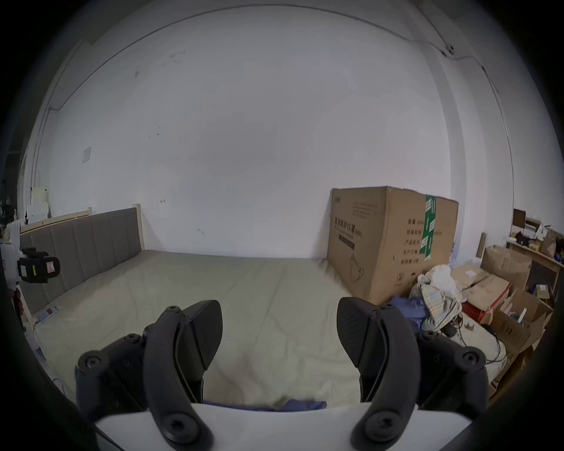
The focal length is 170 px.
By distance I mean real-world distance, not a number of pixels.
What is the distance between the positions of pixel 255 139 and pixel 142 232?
1192 millimetres

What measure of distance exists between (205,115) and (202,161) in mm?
357

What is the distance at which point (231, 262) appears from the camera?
1030 millimetres

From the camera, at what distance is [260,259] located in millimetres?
1119

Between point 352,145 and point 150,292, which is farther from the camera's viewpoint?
point 352,145

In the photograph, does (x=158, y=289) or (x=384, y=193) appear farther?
(x=158, y=289)

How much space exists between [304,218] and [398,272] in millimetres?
711

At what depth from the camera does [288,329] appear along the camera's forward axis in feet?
1.629

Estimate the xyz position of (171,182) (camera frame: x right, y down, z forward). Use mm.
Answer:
(-820, -326, 1042)

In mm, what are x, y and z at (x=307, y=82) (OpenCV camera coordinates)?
(190, -1087, 944)

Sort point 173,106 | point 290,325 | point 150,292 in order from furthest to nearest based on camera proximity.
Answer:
point 173,106
point 150,292
point 290,325

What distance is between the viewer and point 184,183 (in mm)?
1052

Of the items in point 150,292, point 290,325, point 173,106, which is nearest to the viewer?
point 290,325

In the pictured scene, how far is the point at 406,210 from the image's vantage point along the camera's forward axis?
52.2 cm

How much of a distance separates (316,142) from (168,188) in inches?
44.34

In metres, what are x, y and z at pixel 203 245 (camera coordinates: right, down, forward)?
(-0.579, 0.145, 1.142)

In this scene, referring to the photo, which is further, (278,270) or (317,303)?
(278,270)

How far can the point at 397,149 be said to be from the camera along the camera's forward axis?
1.062m

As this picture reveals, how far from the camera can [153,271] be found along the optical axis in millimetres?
777

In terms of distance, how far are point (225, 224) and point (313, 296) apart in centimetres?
76.1

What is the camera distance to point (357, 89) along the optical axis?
95.3 cm

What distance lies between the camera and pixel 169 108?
36.09 inches

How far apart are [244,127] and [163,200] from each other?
2.652 feet
